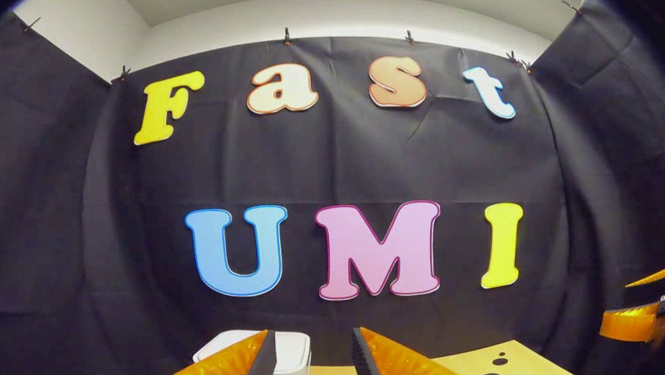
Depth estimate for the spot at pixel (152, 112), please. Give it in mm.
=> 808 mm
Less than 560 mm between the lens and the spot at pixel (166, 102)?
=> nope
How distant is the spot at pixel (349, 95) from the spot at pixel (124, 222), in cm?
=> 94.2 cm
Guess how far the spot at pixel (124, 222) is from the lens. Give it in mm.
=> 720 mm
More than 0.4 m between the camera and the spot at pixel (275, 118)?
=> yep
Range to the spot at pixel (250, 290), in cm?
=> 70.3 cm
